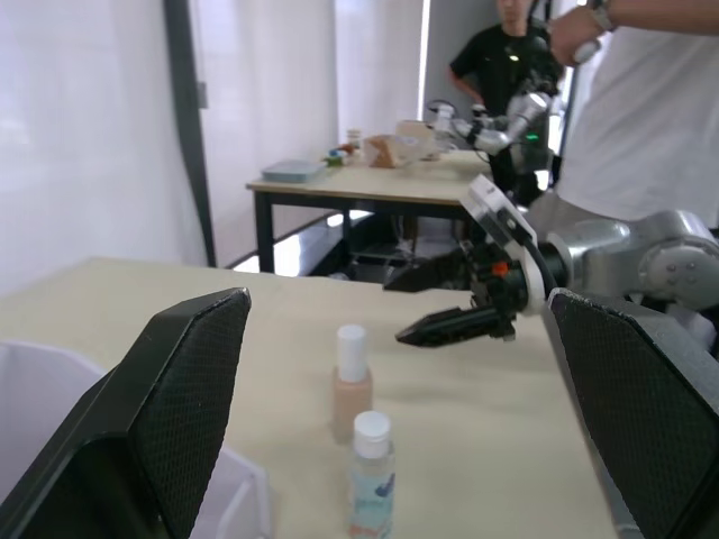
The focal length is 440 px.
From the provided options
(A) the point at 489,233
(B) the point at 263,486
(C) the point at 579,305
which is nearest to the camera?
(C) the point at 579,305

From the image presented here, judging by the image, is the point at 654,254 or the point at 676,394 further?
the point at 654,254

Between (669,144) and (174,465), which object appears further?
(669,144)

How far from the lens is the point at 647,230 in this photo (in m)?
0.366

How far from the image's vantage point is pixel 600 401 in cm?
8.2

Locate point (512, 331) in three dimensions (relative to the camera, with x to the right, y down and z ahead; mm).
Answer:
(128, 53, 363)

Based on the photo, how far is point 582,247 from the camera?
0.371 metres

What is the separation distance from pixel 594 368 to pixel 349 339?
0.290 metres

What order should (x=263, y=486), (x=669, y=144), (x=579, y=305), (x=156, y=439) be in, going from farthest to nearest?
(x=669, y=144)
(x=263, y=486)
(x=579, y=305)
(x=156, y=439)

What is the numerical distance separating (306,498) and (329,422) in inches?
3.45

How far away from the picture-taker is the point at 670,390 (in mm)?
64

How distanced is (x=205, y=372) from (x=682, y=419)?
0.074 metres

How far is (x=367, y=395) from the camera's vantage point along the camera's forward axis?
377mm

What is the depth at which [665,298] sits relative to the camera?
36.0 centimetres

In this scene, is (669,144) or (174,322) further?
(669,144)

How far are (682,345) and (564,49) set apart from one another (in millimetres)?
938

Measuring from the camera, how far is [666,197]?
0.869 m

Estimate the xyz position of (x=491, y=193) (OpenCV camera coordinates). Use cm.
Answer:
(10.9, -6.0, 36.1)

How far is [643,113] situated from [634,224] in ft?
2.149

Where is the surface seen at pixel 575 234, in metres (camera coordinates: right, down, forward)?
(0.191, -0.029, 0.383)

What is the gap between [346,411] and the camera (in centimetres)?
38.4

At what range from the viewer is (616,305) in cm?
8.1
